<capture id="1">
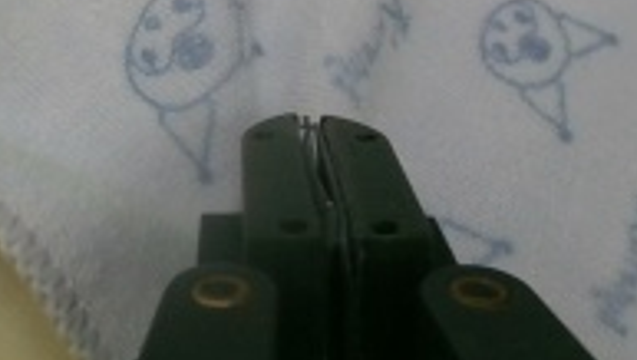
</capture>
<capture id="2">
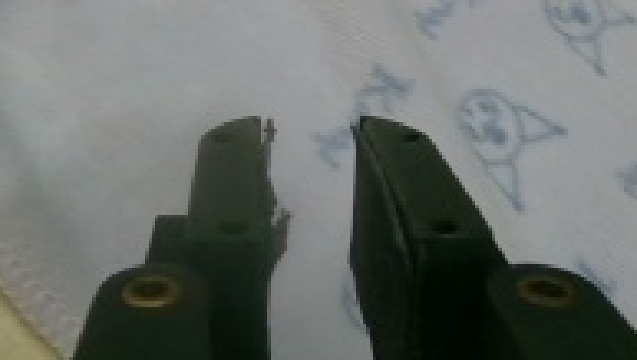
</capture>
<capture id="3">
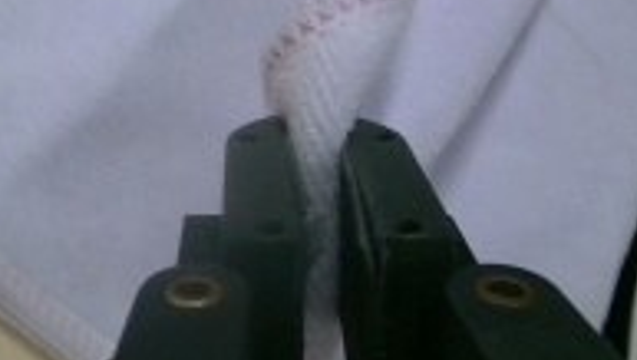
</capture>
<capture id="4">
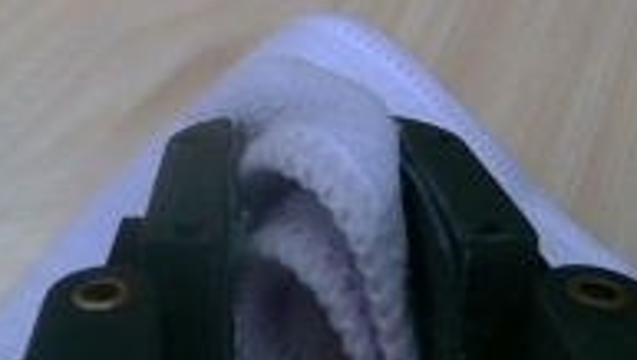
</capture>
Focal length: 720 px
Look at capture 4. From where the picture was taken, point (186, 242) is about 74 millimeters away.
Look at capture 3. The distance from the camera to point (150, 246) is 155 millimeters.
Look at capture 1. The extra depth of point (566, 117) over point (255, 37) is 33 millimeters.
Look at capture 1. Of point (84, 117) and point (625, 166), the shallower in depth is point (84, 117).
